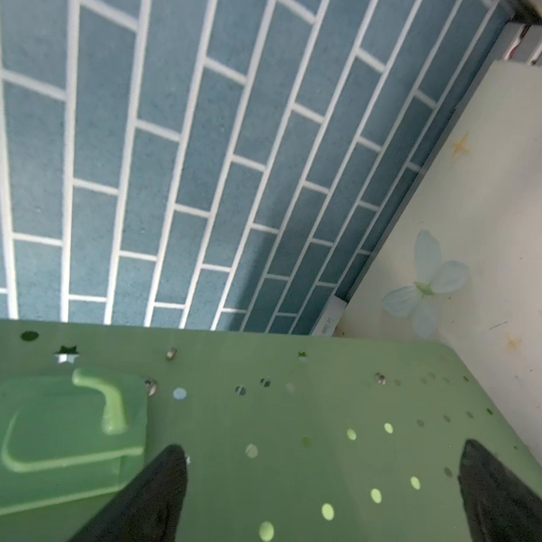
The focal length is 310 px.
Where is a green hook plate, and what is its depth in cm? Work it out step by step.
Location: (64, 432)
Opposite edges: (35, 376), (60, 503)
Apparent span = √((60 - 35)² + (503 - 376)²) = 129 px
Physical span ≈ 4.8 cm
Distance from the camera = focal length × physical span / apparent span = 310 × 4.8 / 129 = 11.5 cm
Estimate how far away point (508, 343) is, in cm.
26.8
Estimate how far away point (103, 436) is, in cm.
11.6
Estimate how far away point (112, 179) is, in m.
0.28
